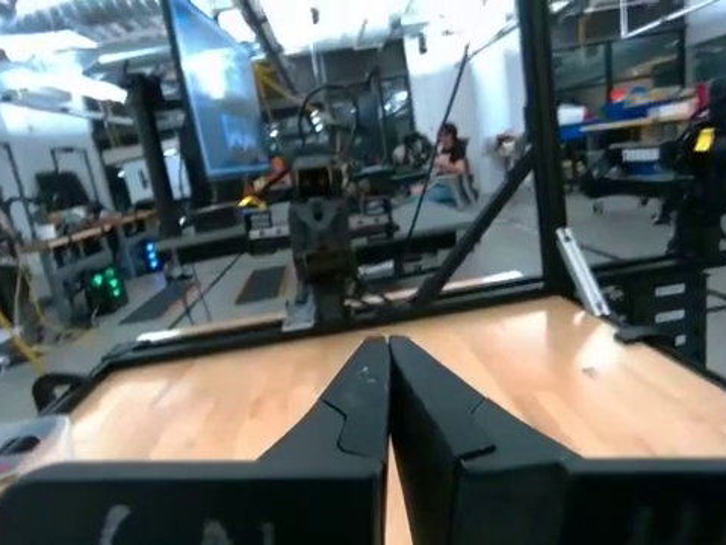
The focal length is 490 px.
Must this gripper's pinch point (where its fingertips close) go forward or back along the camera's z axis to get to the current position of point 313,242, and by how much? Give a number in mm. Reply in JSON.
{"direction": "forward", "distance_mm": 474}

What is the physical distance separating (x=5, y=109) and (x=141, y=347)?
5679 millimetres

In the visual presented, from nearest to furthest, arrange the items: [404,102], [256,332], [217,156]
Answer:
[256,332]
[217,156]
[404,102]

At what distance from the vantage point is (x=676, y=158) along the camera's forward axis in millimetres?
768

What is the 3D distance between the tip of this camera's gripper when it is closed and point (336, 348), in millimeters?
621

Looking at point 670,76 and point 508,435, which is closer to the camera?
point 508,435

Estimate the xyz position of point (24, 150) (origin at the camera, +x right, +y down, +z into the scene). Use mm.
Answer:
(-3549, -1277, 4998)

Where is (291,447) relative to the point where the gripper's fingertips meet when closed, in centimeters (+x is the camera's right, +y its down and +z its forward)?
(-1.6, 0.1, -5.0)

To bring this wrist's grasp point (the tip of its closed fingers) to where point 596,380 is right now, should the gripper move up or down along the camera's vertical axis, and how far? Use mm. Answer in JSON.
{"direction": "down", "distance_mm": 93}

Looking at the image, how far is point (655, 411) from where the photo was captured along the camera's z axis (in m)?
0.447

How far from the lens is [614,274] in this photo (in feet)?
2.603

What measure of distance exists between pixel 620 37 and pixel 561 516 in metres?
6.814

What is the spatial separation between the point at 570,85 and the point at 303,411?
629.1cm

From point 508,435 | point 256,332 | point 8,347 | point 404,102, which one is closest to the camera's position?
point 508,435

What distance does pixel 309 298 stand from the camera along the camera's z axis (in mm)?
902

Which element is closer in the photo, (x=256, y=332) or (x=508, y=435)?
(x=508, y=435)

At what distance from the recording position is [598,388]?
500 millimetres

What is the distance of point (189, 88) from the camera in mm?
1063

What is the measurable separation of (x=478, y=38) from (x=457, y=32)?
0.256 metres

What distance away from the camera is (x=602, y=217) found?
17.337ft

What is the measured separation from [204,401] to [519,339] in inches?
16.38

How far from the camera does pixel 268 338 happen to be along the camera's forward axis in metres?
0.778

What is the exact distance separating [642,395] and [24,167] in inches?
235.77

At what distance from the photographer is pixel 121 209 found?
552.1 cm

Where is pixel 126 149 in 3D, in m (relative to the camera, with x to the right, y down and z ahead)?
(-2.735, -1.421, 5.557)

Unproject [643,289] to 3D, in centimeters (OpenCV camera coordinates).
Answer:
(44.7, 2.8, 78.9)

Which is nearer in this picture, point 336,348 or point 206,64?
point 336,348
